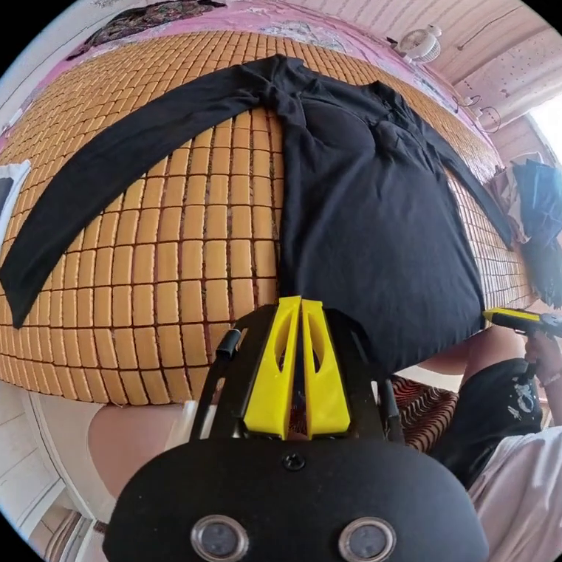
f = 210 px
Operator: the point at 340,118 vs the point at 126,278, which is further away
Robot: point at 340,118
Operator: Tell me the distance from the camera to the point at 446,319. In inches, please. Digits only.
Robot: 10.3
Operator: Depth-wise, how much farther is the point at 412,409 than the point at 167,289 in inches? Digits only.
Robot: 5.0
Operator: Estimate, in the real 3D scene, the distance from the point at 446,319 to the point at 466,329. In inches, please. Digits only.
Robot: 3.2
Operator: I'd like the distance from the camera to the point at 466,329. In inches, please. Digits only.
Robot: 10.9
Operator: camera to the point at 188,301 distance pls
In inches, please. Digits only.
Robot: 7.3
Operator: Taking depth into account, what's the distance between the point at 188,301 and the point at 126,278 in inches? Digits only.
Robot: 2.8
